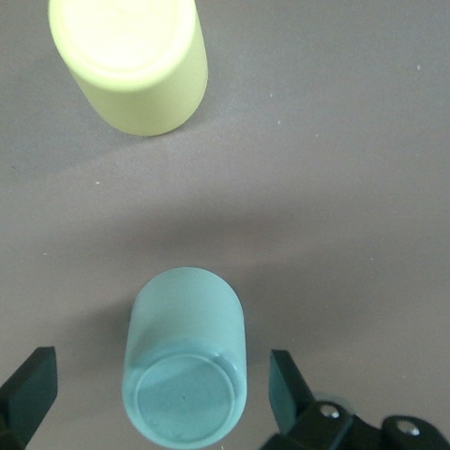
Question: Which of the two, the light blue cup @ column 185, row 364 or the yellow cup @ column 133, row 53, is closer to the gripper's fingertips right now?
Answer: The light blue cup.

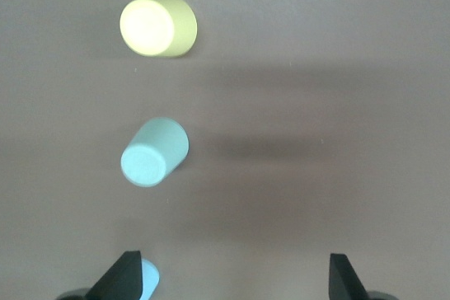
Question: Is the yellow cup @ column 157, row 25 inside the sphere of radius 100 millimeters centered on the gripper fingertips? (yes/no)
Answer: No.

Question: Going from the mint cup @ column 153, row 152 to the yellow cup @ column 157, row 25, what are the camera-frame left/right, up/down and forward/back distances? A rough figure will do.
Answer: Right 20 millimeters / up 133 millimeters / back 49 millimeters.

